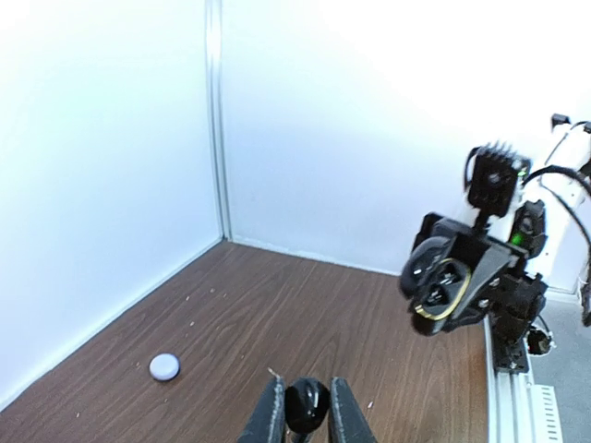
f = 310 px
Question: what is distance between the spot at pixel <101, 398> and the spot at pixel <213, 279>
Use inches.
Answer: 14.9

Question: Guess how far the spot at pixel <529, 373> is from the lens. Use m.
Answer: 0.402

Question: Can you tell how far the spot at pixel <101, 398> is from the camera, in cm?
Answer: 37.6

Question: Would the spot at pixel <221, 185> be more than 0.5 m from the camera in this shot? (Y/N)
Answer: Y

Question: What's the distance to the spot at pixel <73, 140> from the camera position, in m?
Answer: 0.445

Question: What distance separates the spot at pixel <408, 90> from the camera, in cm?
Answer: 59.7

